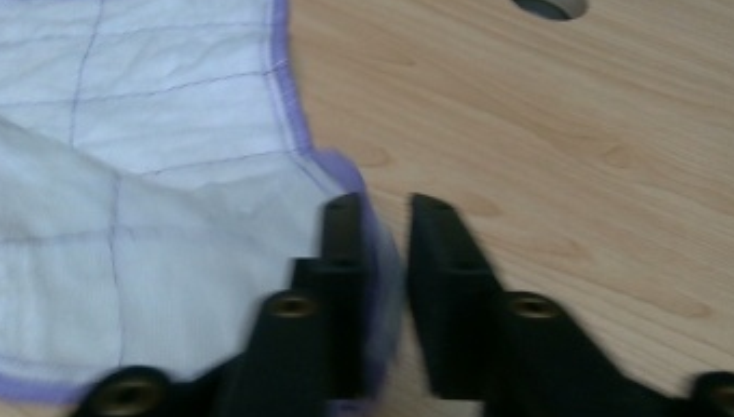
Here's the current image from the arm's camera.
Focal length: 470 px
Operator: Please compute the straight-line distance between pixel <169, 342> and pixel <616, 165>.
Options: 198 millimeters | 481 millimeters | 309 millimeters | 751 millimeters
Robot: 198 millimeters
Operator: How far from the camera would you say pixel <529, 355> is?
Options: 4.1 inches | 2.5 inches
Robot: 2.5 inches
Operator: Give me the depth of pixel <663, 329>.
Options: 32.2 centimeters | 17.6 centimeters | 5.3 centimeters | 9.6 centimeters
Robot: 17.6 centimeters
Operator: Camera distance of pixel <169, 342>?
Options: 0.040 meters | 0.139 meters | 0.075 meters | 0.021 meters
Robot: 0.139 meters
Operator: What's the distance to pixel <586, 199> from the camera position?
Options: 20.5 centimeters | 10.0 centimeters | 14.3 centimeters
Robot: 20.5 centimeters
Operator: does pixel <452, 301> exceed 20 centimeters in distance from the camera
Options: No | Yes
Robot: No
